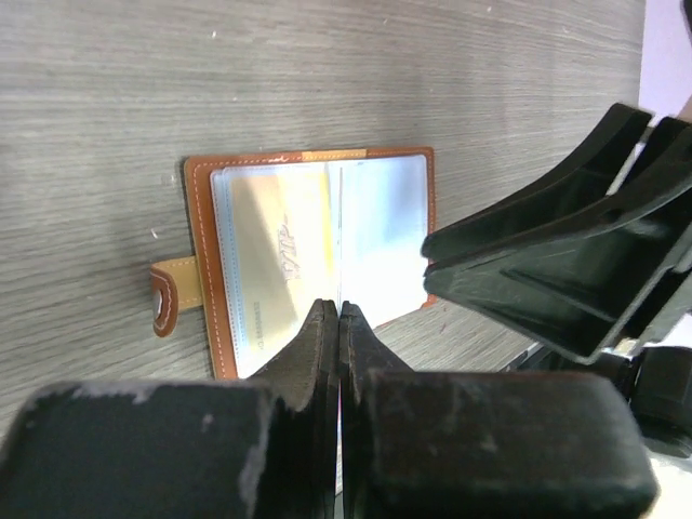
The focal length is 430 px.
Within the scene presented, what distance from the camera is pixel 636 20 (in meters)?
0.505

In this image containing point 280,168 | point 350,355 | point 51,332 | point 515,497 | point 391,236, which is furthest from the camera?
point 391,236

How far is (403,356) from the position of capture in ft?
0.919

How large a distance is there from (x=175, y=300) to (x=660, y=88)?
66.4 centimetres

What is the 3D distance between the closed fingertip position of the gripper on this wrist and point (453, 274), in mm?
67

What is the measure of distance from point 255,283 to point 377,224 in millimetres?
83

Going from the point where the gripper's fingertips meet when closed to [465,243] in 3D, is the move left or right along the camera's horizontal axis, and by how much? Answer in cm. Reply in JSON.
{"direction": "right", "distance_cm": 6.6}

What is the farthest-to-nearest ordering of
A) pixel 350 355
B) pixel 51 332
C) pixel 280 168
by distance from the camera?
pixel 280 168, pixel 51 332, pixel 350 355

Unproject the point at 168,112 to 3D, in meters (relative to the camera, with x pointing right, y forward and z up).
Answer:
(-0.069, 0.164, 0.058)

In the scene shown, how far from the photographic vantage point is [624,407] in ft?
0.109

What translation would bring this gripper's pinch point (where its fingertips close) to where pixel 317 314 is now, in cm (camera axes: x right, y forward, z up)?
(-0.6, -1.9, 0.2)

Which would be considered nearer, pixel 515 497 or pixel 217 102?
pixel 515 497

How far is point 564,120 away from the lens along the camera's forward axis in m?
0.403

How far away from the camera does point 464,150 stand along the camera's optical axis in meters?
0.298

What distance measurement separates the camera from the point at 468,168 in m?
0.305

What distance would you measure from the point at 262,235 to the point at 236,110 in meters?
0.055

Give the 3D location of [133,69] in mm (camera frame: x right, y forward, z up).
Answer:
(-78, 154, 70)

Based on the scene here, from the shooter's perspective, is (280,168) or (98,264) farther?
(280,168)

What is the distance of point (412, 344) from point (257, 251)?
5.47 inches

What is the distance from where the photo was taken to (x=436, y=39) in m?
0.264

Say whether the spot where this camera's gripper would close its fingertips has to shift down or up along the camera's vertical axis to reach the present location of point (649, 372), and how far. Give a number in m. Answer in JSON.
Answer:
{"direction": "down", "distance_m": 0.078}

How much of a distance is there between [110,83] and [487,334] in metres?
0.310

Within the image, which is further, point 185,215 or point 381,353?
point 185,215

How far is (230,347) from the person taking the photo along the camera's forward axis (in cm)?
18.7

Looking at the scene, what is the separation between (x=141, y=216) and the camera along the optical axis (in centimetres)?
16.1

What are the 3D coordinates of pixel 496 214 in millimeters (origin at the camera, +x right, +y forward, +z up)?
(76, 215, 24)

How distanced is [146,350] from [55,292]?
0.131 ft
